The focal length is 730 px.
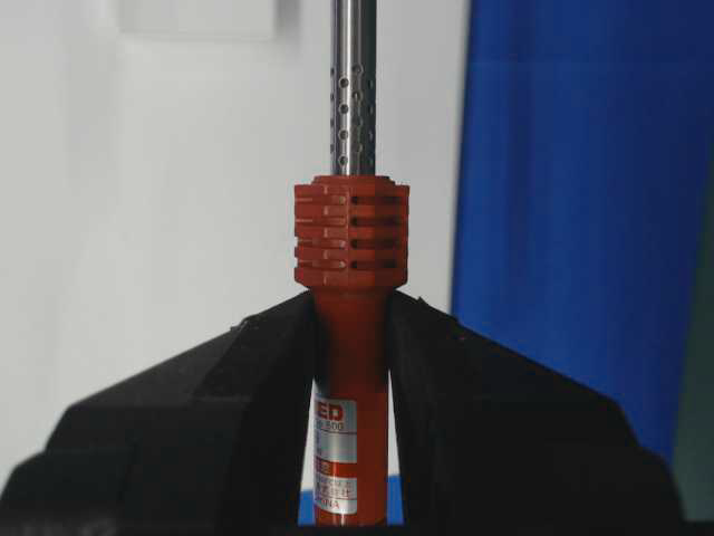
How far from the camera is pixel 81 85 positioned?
274 mm

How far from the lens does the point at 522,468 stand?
2.90 inches

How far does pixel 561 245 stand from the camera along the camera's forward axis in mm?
371

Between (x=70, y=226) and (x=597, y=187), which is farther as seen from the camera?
(x=597, y=187)

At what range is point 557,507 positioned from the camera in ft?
0.23

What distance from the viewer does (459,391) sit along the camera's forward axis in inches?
3.46

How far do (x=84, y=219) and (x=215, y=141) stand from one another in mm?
61

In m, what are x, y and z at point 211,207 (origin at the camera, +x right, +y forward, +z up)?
(-0.059, 0.303, 0.030)

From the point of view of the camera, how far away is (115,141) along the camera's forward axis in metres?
0.28

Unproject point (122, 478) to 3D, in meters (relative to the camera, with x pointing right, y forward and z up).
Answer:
(-0.022, 0.070, -0.019)

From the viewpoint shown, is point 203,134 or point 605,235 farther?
point 605,235

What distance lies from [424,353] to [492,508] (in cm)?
3.6

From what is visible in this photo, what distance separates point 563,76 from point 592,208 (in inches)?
2.73

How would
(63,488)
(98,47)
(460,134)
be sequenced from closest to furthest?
(63,488)
(98,47)
(460,134)

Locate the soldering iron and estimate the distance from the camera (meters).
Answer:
[351, 235], 0.146 meters

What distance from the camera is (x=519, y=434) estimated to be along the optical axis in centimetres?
7.8

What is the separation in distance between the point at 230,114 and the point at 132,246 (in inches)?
2.65

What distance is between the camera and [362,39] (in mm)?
152
